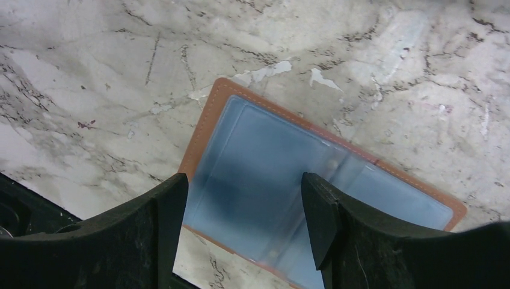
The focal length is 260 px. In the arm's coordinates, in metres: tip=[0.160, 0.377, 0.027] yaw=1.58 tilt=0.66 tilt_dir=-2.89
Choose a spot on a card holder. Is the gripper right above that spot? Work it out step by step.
Card holder: at (270, 144)
Going straight down, the gripper lands at: (250, 170)
Offset right in the picture: about 0.013 m
Offset up in the picture: about 0.017 m
Picture right, in the arm's axes = (cos(yaw), sin(yaw)) = (cos(1.58), sin(1.58)) = (-0.009, 1.000)
Picture up, in the arm's axes = (-sin(yaw), cos(yaw)) = (-1.000, -0.009)
Move = offset right * picture right + offset up * picture up = 0.013 * (-0.009, 1.000) + 0.017 * (-1.000, -0.009) = (-0.017, 0.013) m
Goal = tip + move = (0.160, 0.377) + (-0.017, 0.013) = (0.143, 0.390) m
Length of the move = sqrt((-0.017)^2 + 0.013^2) = 0.021 m
Lined up (within 0.02 m)? 0.021 >= 0.02, so no
